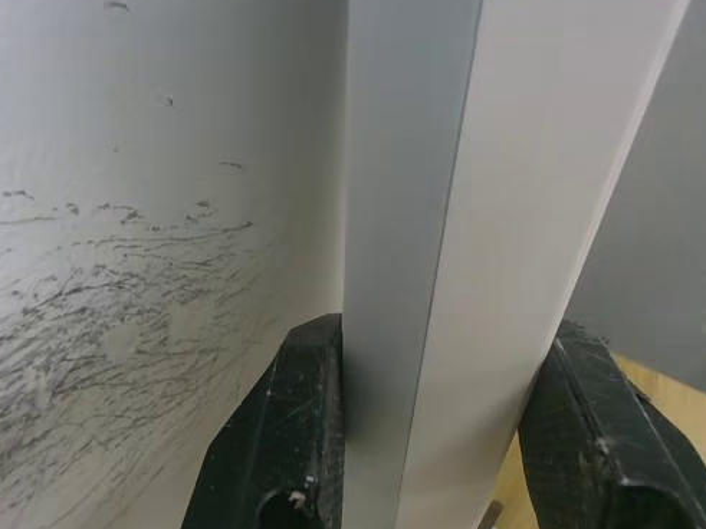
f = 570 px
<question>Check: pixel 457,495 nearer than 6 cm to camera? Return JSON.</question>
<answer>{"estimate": false}</answer>
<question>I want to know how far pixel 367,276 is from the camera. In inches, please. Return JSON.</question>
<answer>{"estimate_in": 2.7}</answer>
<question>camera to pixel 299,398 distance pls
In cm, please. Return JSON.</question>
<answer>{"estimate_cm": 6.9}</answer>
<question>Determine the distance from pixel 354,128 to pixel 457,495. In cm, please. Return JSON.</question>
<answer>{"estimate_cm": 6.3}</answer>
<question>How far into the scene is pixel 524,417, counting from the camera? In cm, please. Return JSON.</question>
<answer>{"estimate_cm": 8.4}</answer>
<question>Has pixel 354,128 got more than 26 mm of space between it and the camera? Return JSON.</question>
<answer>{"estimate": true}</answer>
